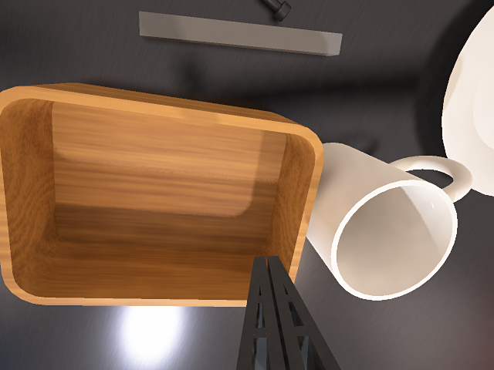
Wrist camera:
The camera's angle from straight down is 22°.
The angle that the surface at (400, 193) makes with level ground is 90°.
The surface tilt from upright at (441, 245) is 0°.
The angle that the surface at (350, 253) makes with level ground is 90°.
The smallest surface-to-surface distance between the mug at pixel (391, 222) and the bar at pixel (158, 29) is 6.4 cm.
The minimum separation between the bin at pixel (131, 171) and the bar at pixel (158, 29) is 3.4 cm.
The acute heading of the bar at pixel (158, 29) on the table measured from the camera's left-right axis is 4°.
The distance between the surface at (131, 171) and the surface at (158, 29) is 9.7 cm.
